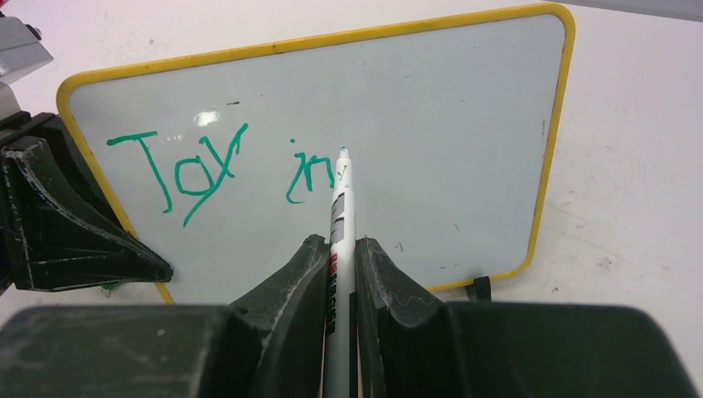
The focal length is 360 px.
camera depth of the whiteboard near 431,116 (centimeters): 22.8
depth difference (the spot at 170,256 farther than the white marker near 341,195) (centimeters): 10.7
farther of the spot at 235,71 and the spot at 454,200: spot at 454,200
measured distance the white marker near 341,195 to the whiteboard near 431,116 (centimeters): 10.7
the spot at 688,271 camera distance (centimeters): 32.1
the spot at 214,230 observed depth (centimeters): 25.0
estimated depth of the spot at 437,319 (centimeters): 3.4
